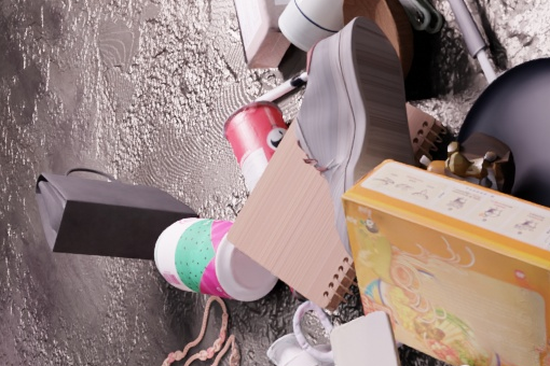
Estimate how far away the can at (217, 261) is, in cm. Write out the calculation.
Edge pixels: (154, 253), (277, 278)
True span ≈ 14.7 cm
Apparent span = √((277 - 154)² + (278 - 253)²) = 126 px
Focal length ≈ 990 px
Distance from the camera = focal length × true span / apparent span = 990 × 14.7 / 126 = 115.5 cm
